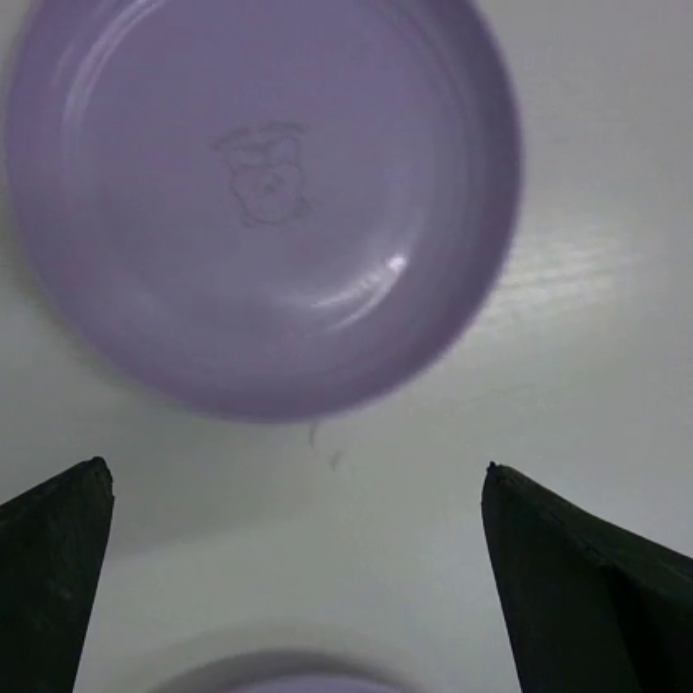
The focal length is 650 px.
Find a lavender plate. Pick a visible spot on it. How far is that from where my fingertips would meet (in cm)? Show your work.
Where the fingertips would meet: at (301, 478), depth ~ 14.9 cm
Lavender plate: at (263, 191), depth ~ 26.5 cm
Ahead = object depth - fingertip depth = 26.5 - 14.9 = 11.6 cm
Right of the fingertips ~ -2.1 cm
Down from the fingertips ~ -10.3 cm
Distance = sqrt(ahead**2 + right**2 + down**2) = sqrt(11.6**2 + (-2.1)**2 + (-10.3)**2) = 15.7 cm
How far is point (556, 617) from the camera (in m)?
0.10
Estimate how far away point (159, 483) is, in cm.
28.0
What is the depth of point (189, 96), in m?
0.26
